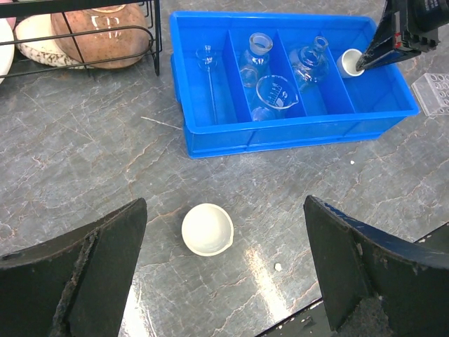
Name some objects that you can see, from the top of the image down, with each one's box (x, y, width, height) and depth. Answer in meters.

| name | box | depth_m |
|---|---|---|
| brown ceramic pot | [51, 4, 98, 65] | 0.367 |
| blue plastic divided tray | [170, 12, 249, 146] | 0.490 |
| white round dish | [15, 14, 64, 53] | 0.375 |
| clear glass bottle | [239, 32, 34, 56] | 0.412 |
| clear glass bottle | [288, 36, 41, 56] | 0.428 |
| clear glass beaker | [251, 75, 48, 46] | 0.432 |
| white round dish | [182, 204, 52, 52] | 0.352 |

